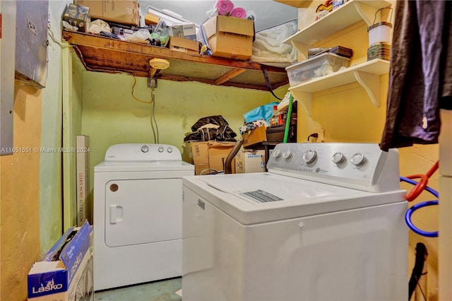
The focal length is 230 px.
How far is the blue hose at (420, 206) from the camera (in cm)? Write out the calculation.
Edges: (417, 181), (417, 234)
Physical size: about 19.3 cm
Size in the image = 234 - 181 = 53 px
Distance from the camera = focal length * physical size / size in the image = 230 * 19.3 / 53 = 83.8 cm
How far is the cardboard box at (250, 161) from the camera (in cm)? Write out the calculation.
Edges: (234, 162), (265, 162)
Physical size: about 26.8 cm
Size in the image = 265 - 234 = 31 px
Distance from the camera = focal length * physical size / size in the image = 230 * 26.8 / 31 = 198.8 cm
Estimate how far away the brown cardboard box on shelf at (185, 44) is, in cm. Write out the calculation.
Edges: (168, 42), (199, 48)
Physical size: about 27.9 cm
Size in the image = sqrt((199 - 168)^2 + (48 - 42)^2) = 32 px
Distance from the camera = focal length * physical size / size in the image = 230 * 27.9 / 32 = 200.5 cm
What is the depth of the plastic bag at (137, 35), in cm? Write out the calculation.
Edges: (126, 36), (151, 38)
Physical size: about 20.4 cm
Size in the image = sqrt((151 - 126)^2 + (38 - 36)^2) = 25 px
Distance from the camera = focal length * physical size / size in the image = 230 * 20.4 / 25 = 187.7 cm
